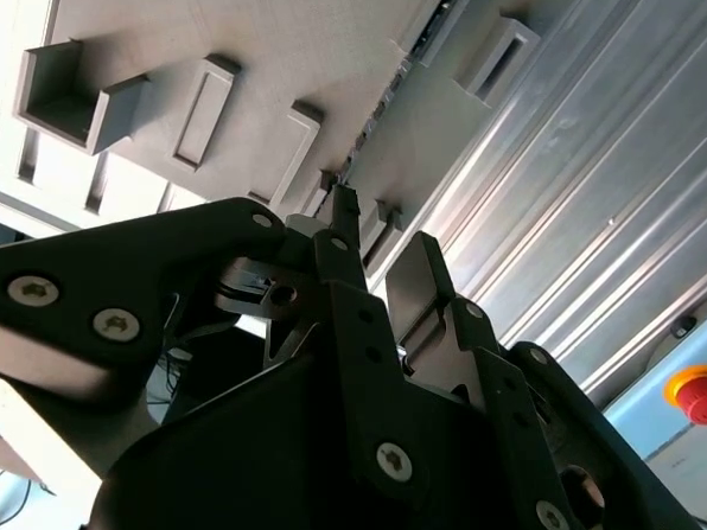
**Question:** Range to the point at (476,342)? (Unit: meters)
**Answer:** ~0.116 meters.

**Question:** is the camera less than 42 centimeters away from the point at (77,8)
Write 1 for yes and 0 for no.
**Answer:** 1

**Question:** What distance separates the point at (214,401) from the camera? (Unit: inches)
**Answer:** ~2.8 inches.

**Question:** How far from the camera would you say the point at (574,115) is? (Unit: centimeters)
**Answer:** ~24.8 centimeters.

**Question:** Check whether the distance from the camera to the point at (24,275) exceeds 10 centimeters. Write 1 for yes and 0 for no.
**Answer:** 0

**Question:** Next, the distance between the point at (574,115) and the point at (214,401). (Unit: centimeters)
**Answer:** ~24.5 centimeters.

